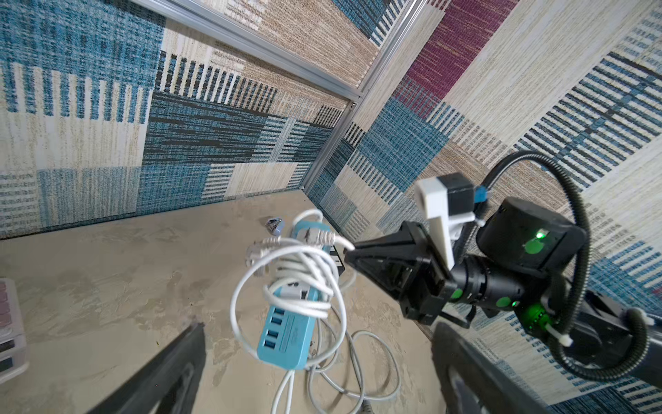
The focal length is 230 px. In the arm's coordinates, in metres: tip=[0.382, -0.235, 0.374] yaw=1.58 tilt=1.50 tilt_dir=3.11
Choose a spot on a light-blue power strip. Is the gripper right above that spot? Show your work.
Light-blue power strip: at (283, 347)
Spot straight below the gripper: below the image
Error right in the image ≈ 0.036 m
Error up in the image ≈ 0.067 m
Image right, in the arm's axes = (cos(yaw), sin(yaw)) = (cos(1.58), sin(1.58)) = (-0.009, 1.000)
Image up, in the arm's axes = (-sin(yaw), cos(yaw)) = (-1.000, -0.009)
Move = error right × image right + error up × image up = 0.036 × (-0.009, 1.000) + 0.067 × (-1.000, -0.009) = (-0.067, 0.035) m
Target = tip + move = (0.382, -0.235) + (-0.067, 0.035) = (0.315, -0.200) m
Distance to move = √((-0.067)² + 0.035²) = 0.076 m
Lined up (within 0.02 m)? 0.076 ≥ 0.02, so no
